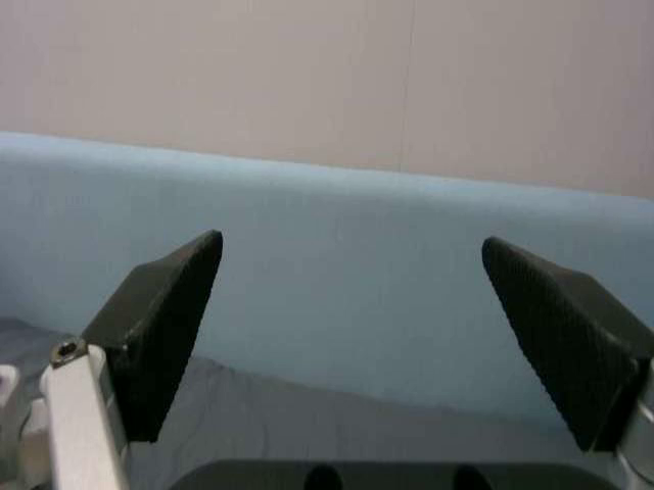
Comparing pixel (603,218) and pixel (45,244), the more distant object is pixel (45,244).
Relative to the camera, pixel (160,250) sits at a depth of 45 cm.
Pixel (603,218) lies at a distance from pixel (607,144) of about 13 cm.
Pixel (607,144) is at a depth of 44 cm.
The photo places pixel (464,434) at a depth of 42 cm.
